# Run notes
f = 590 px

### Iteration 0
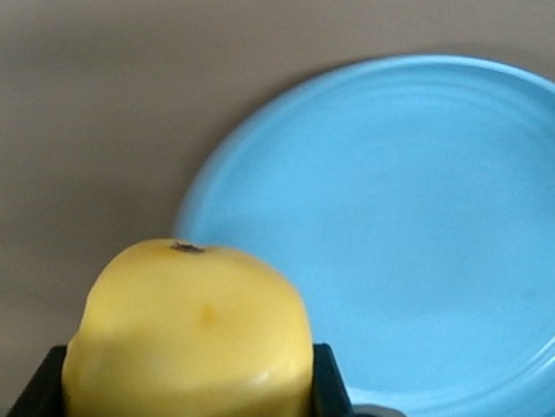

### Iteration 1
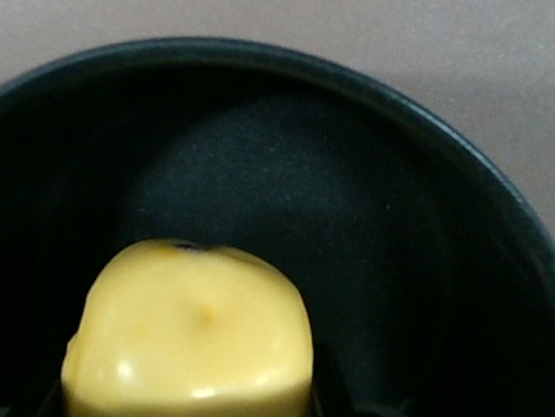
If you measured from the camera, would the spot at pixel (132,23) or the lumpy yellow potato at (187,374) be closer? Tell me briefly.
The lumpy yellow potato at (187,374).
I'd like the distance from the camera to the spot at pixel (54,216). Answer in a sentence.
The camera is 204 millimeters from the spot at pixel (54,216).
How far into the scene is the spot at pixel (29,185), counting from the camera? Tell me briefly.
Roughly 189 millimeters.
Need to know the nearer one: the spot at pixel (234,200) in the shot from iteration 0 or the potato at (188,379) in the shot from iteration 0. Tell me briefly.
Closer: the potato at (188,379) in the shot from iteration 0
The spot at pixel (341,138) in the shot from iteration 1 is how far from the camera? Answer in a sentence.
That's 196 millimeters.
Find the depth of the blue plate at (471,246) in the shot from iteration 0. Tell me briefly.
272 millimeters or so.
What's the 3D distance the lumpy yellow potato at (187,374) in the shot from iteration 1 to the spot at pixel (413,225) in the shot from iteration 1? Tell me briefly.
Estimated: 99 millimeters.
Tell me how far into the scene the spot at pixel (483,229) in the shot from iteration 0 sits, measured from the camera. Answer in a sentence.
I'd say 269 millimeters.
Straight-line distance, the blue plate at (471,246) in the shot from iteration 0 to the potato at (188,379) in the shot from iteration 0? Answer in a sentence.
I'd say 178 millimeters.
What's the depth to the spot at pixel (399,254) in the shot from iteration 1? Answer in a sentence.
Its depth is about 206 millimeters.
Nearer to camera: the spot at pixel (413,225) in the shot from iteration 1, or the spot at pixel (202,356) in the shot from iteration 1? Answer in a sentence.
I'd say the spot at pixel (202,356) in the shot from iteration 1.
